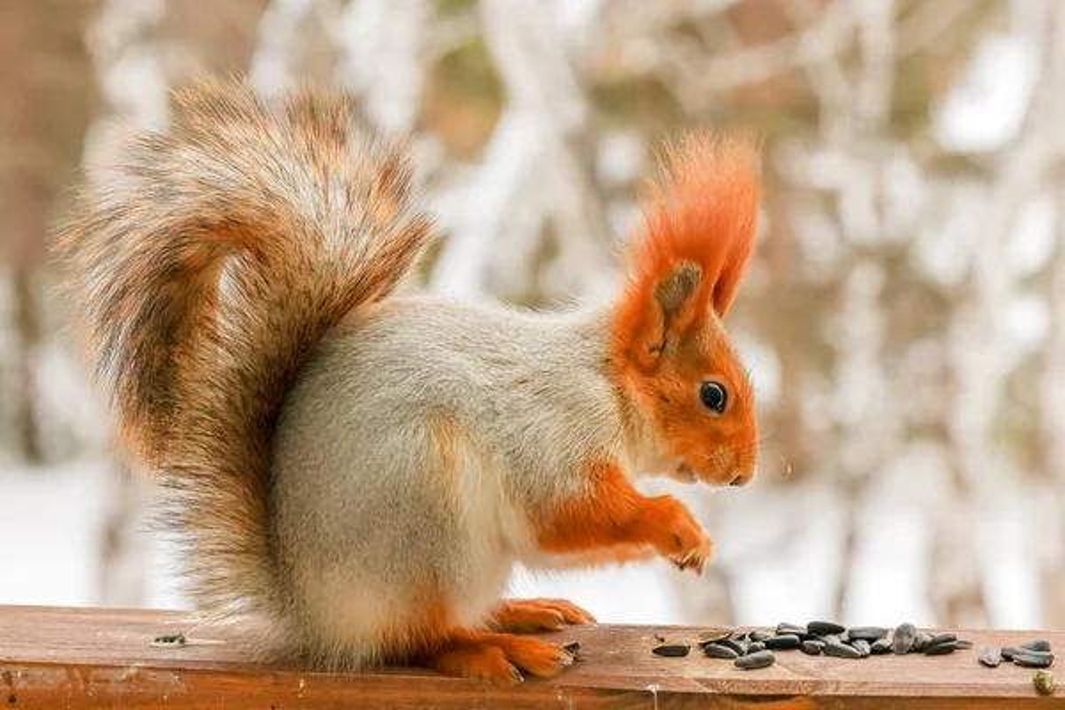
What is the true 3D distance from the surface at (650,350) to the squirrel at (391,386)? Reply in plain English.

Estimated: 8 centimetres.

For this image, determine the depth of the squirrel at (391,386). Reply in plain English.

62 centimetres, roughly.

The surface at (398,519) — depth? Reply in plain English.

Approximately 61 centimetres.

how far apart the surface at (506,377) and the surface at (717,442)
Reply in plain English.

That's roughly 7 centimetres.

